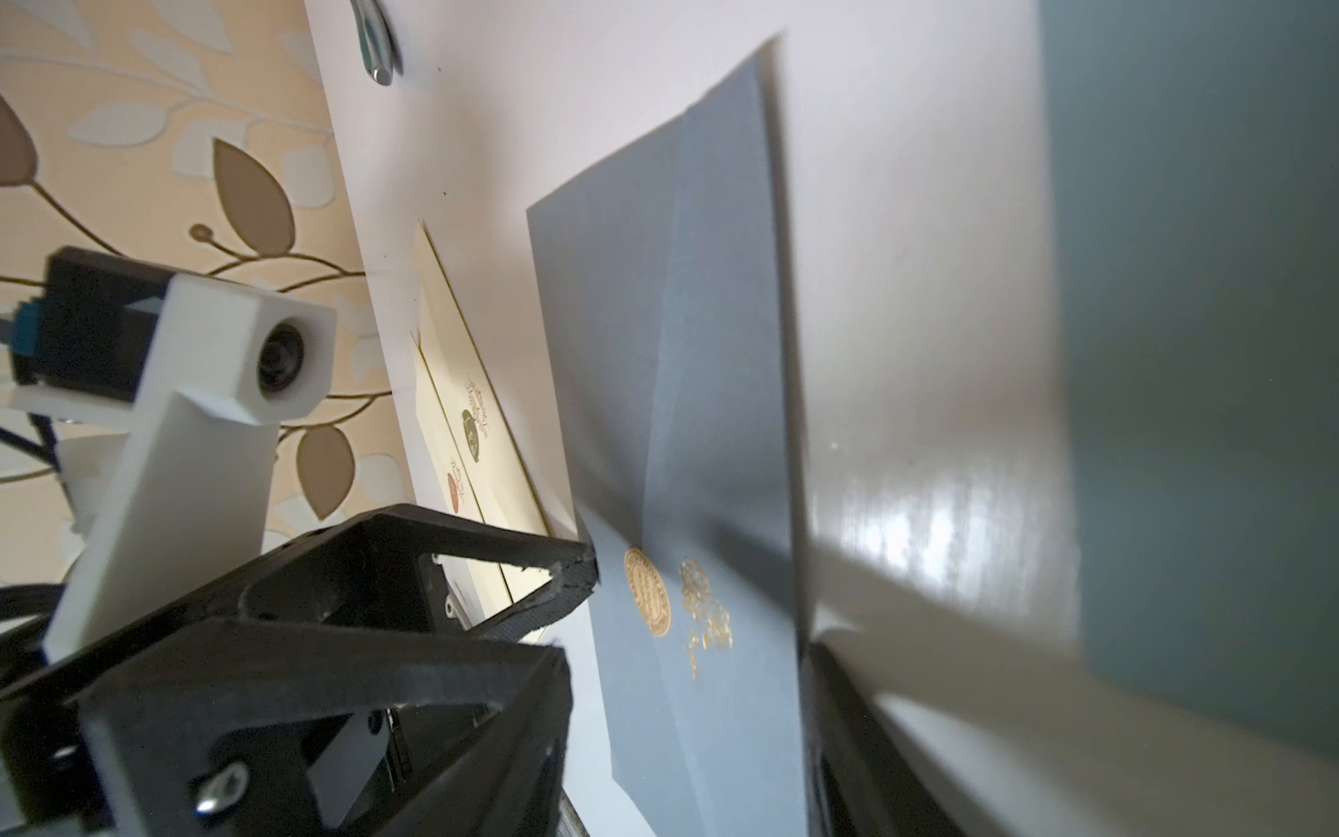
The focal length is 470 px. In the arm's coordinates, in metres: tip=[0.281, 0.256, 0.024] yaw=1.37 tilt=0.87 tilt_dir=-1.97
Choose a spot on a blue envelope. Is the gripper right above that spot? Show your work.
Blue envelope: at (653, 239)
Where the gripper would land: (749, 630)
Offset right in the image: about -0.027 m
Offset up in the image: about 0.079 m
Image right, in the arm's axes = (cos(yaw), sin(yaw)) = (cos(1.37), sin(1.37)) = (0.199, 0.980)
Image up, in the arm's axes = (-sin(yaw), cos(yaw)) = (-0.980, 0.199)
Move = offset right * image right + offset up * image up = -0.027 * (0.199, 0.980) + 0.079 * (-0.980, 0.199) = (-0.083, -0.011) m
New position = tip + move = (0.281, 0.256) + (-0.083, -0.011) = (0.198, 0.245) m
Length of the move = sqrt((-0.083)^2 + (-0.011)^2) = 0.084 m
Lined up (within 0.02 m)? 0.084 >= 0.02, so no
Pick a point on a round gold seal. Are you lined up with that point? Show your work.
Round gold seal: at (644, 579)
Where the gripper would land: (749, 630)
Offset right in the image: about -0.042 m
Offset up in the image: about -0.012 m (as if seen from straight overhead; perspective puts the point's pixel above the landing spot)
Image right, in the arm's axes = (cos(yaw), sin(yaw)) = (cos(1.37), sin(1.37)) = (0.199, 0.980)
Image up, in the arm's axes = (-sin(yaw), cos(yaw)) = (-0.980, 0.199)
Move = offset right * image right + offset up * image up = -0.042 * (0.199, 0.980) + (-0.012) * (-0.980, 0.199) = (0.003, -0.044) m
New position = tip + move = (0.281, 0.256) + (0.003, -0.044) = (0.284, 0.212) m
Length of the move = sqrt(0.003^2 + (-0.044)^2) = 0.044 m
Lined up (within 0.02 m)? 0.044 >= 0.02, so no
